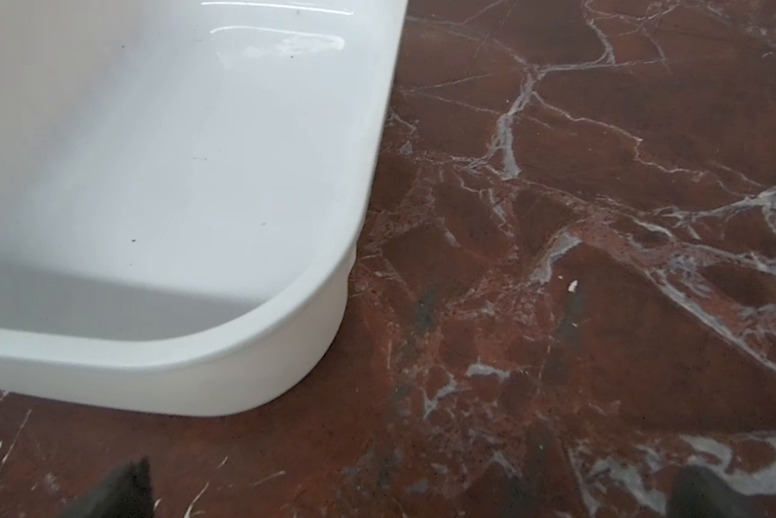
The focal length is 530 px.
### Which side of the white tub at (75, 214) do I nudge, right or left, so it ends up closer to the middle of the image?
left

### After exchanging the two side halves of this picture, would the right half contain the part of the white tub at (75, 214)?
yes

